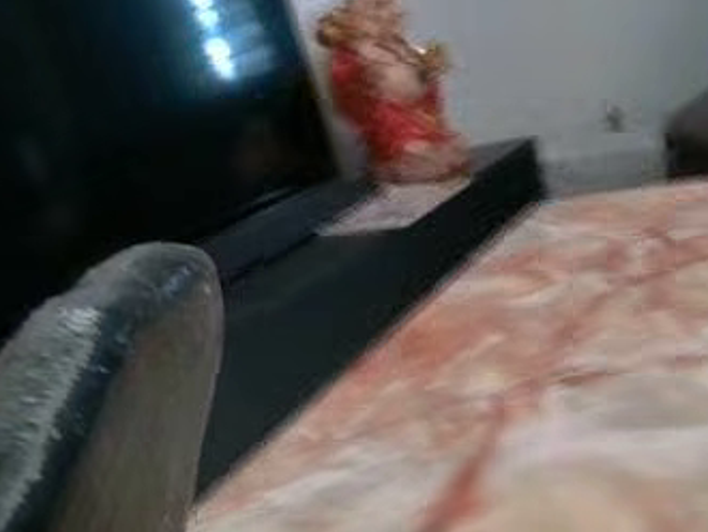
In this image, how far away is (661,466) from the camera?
0.37m

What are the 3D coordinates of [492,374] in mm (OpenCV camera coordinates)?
(81, 64, 510)

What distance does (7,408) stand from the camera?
0.06m

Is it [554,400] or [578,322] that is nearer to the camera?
[554,400]

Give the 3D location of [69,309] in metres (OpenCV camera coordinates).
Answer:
(-0.024, 0.004, 0.075)

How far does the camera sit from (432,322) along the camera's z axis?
0.63 meters

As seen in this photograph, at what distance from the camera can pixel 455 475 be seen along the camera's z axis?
413 mm

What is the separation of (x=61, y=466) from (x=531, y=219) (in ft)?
2.52

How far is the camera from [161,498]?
0.08 m

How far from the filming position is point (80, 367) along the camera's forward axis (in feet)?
0.22

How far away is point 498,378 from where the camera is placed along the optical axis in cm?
50.1

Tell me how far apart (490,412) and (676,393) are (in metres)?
0.10

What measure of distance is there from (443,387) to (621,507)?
178mm

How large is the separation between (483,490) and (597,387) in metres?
0.10

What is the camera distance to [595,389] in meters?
0.45

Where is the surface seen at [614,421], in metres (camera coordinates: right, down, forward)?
(0.127, 0.076, 0.416)

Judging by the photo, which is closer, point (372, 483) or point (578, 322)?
point (372, 483)

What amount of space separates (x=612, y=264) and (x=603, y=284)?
0.129ft

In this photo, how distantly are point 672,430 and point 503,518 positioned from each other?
0.305ft

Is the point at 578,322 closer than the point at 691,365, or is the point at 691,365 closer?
the point at 691,365

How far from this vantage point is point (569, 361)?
0.49m
